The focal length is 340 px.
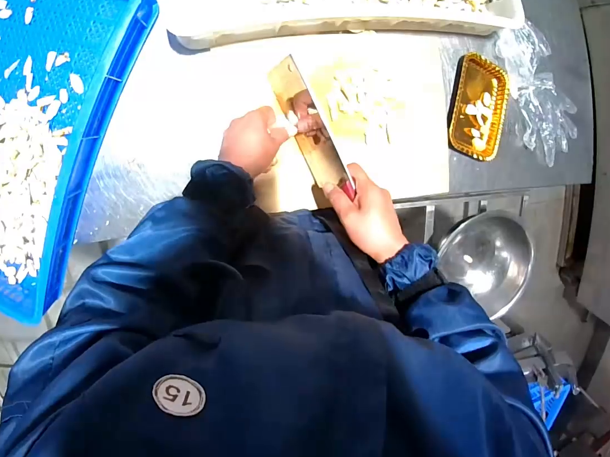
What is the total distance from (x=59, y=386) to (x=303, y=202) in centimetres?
44.0

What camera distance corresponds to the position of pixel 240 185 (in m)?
0.378

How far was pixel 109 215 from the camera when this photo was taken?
1.673ft

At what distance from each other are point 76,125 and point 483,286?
1.068 m

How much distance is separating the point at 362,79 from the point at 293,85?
0.108m

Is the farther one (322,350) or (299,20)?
(299,20)

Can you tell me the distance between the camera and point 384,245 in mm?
416

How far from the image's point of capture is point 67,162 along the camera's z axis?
0.380 metres

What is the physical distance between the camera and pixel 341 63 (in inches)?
19.25

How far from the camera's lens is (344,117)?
0.516m

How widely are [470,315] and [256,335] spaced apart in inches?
10.16

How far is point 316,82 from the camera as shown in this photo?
505 mm

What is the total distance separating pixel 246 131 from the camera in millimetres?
419

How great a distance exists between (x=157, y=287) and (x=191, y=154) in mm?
284

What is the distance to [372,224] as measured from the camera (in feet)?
1.371

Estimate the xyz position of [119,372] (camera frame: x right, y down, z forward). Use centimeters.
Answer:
(-10.9, 8.5, 16.8)

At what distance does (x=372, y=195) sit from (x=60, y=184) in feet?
1.391

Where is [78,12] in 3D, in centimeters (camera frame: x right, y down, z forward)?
(-35.8, -36.7, 38.7)

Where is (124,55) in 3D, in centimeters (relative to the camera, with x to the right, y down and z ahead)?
(-26.1, -26.6, 41.4)
